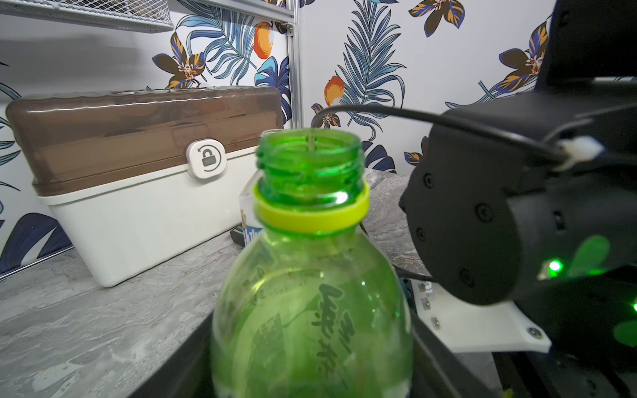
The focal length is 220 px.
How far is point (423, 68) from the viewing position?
1.855 ft

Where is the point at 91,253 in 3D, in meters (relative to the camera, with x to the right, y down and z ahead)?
(-0.258, 0.072, 0.259)

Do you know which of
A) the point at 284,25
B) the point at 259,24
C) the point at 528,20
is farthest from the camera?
the point at 284,25

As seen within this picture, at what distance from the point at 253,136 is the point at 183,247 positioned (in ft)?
0.643

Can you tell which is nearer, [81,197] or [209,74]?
[81,197]

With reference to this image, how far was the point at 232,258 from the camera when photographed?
0.334 meters

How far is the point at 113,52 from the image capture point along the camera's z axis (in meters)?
0.399

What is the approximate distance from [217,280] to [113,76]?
401 millimetres

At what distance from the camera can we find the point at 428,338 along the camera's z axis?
0.076 m

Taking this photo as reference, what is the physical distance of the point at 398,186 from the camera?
550mm

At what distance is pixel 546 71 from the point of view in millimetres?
113

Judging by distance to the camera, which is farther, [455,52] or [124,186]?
[455,52]

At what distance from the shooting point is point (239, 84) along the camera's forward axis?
24.66 inches

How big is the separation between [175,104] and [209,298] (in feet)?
0.761

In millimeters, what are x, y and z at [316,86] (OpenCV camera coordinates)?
(7, -321, 755)

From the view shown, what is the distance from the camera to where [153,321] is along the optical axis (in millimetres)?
246

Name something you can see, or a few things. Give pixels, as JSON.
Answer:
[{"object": "bottle wall", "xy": [310, 293]}]

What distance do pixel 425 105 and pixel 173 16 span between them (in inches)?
24.12
